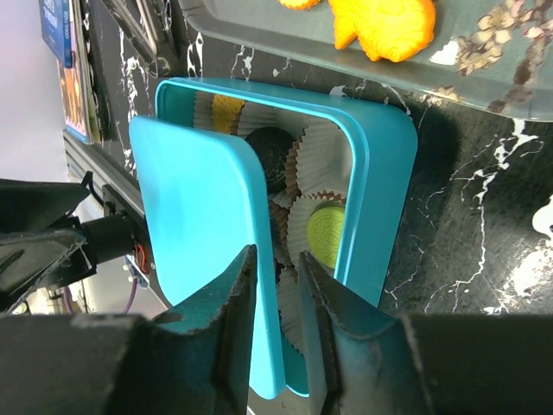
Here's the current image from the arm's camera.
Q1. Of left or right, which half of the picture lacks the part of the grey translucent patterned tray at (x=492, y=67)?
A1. left

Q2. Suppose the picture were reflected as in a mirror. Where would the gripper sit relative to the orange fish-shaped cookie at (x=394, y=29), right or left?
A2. right

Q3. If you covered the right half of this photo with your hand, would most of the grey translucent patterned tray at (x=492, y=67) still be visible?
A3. no

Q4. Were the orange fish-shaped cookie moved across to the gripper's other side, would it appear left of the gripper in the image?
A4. yes

